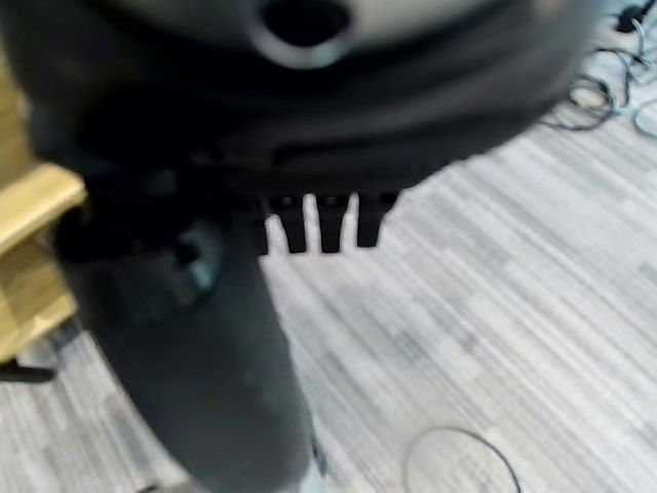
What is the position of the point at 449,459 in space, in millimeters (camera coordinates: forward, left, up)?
(480, -189, -317)

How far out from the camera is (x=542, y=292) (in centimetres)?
56.1

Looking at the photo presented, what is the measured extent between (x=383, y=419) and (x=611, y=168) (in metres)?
0.68

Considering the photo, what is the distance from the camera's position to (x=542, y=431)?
1.581 feet

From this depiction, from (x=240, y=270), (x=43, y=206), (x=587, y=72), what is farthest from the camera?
(x=587, y=72)

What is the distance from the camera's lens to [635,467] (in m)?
0.45

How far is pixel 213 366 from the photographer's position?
67mm

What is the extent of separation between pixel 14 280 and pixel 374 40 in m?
0.73

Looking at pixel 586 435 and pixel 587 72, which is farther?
pixel 587 72

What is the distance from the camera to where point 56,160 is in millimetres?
60

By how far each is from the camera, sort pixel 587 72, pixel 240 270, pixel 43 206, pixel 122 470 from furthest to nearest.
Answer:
pixel 587 72, pixel 122 470, pixel 43 206, pixel 240 270

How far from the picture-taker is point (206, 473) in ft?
0.27

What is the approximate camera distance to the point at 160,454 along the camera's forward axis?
0.51 m

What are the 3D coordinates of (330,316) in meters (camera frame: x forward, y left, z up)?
(0.579, -0.005, -0.114)

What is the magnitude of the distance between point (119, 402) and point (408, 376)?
51.1cm

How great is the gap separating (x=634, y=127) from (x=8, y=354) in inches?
50.04

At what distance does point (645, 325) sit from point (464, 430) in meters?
0.37

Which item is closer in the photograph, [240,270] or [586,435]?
[240,270]

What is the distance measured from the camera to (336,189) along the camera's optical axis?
65 millimetres

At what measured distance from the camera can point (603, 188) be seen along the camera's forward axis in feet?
2.05

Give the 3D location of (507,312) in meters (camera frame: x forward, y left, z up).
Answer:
(0.553, -0.322, -0.102)

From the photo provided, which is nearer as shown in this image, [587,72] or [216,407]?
[216,407]

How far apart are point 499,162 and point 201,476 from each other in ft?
2.47
